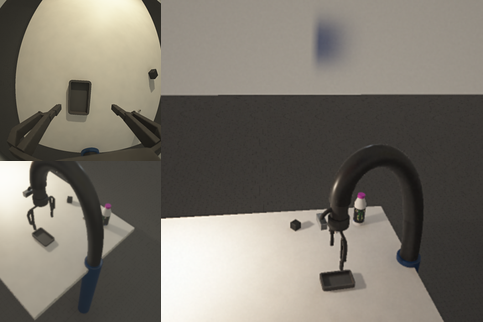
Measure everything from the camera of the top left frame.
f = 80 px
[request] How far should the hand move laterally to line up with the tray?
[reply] 19 millimeters to the left.
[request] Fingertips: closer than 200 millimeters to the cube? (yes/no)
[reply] No.
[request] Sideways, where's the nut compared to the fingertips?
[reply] 231 millimeters to the right.
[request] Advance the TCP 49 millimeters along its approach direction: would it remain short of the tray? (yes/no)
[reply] Yes.
